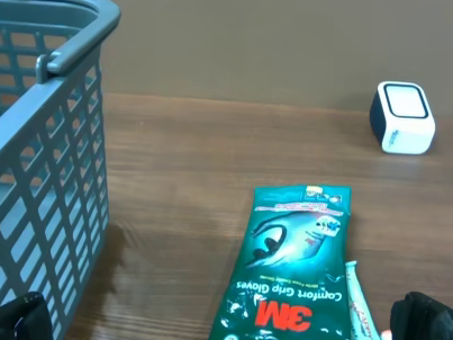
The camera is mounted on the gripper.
> Does the hand have to go higher or lower in its camera image to point at the basket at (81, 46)?
Up.
> Give the depth of the green packet relative to the camera. (in cm)
About 40.9cm.
> To grab the basket, do I steer left or right?
Left.
> The green packet: left or right of the hand?
Right.
